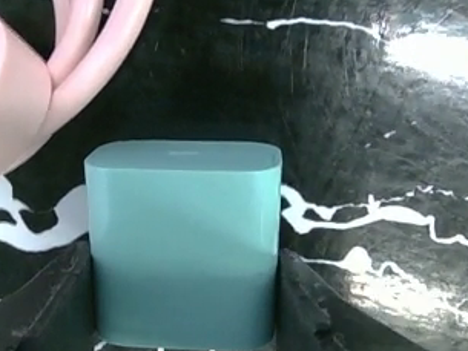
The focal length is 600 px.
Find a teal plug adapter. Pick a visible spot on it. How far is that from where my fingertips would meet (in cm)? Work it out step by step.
Where the fingertips would meet: at (189, 267), depth ~ 14.9 cm
Teal plug adapter: at (183, 210), depth ~ 12.5 cm
Forward = object depth - fingertip depth = 12.5 - 14.9 = -2.4 cm
Right of the fingertips ~ -0.1 cm
Down from the fingertips ~ -1.5 cm
Total distance = sqrt(forward**2 + right**2 + down**2) = sqrt((-2.4)**2 + (-0.1)**2 + (-1.5)**2) = 2.8 cm
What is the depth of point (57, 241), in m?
0.159
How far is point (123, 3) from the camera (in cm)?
12.4
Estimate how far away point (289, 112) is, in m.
0.143
